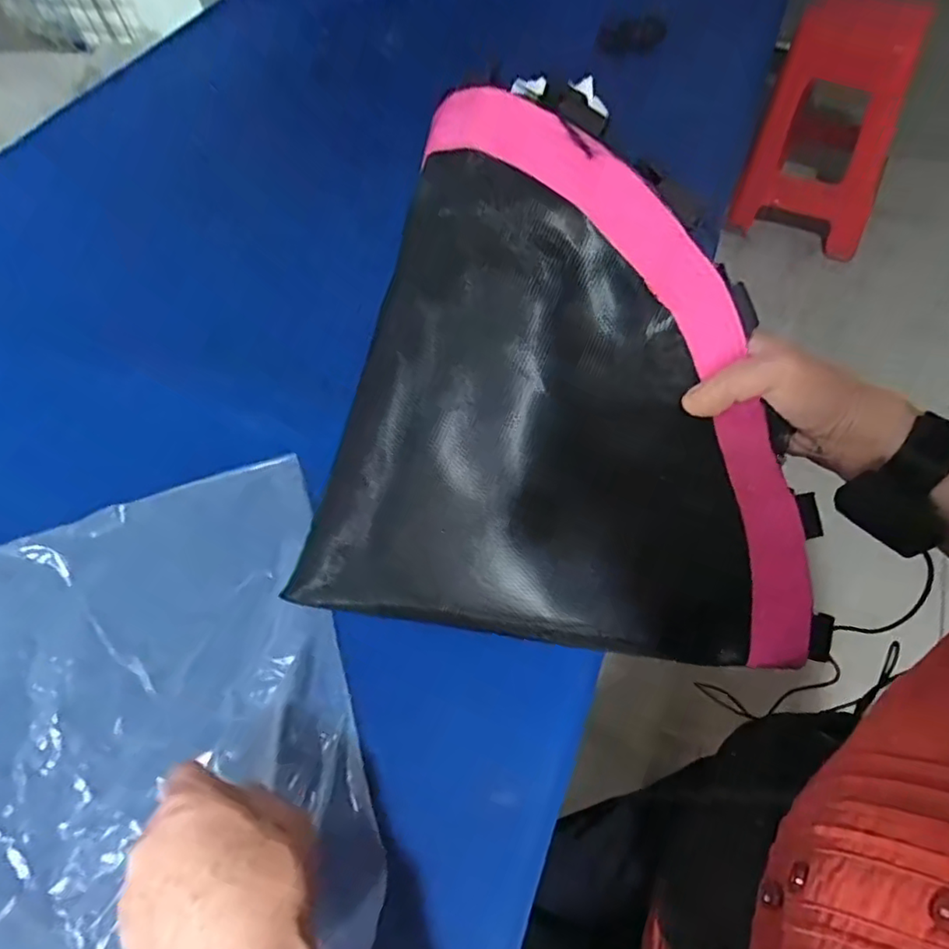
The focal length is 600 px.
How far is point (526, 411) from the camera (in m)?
0.37
